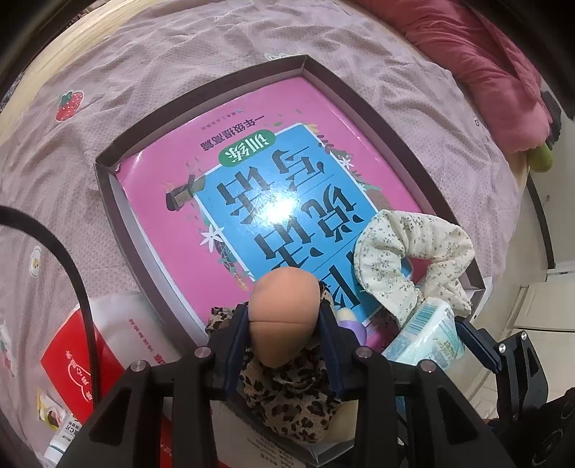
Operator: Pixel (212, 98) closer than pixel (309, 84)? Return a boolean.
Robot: True
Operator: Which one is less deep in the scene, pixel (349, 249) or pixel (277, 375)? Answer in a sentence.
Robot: It looks like pixel (277, 375) is nearer.
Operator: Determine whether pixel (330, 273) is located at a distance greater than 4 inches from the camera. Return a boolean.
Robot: True
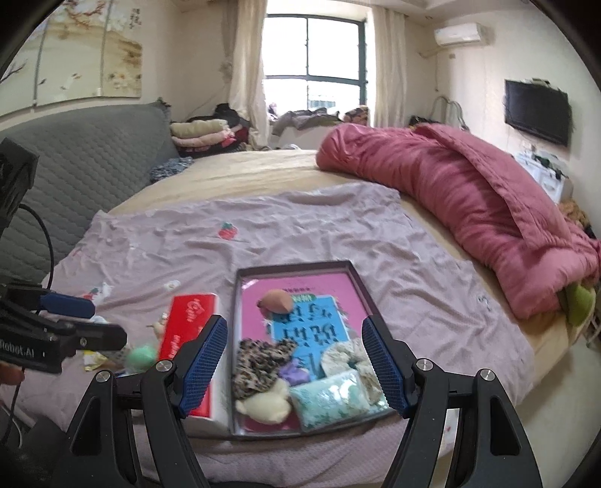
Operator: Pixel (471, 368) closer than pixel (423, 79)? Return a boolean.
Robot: True
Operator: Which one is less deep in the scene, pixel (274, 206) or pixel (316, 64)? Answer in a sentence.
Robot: It looks like pixel (274, 206) is nearer.
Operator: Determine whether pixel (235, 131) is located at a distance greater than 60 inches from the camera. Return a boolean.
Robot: True
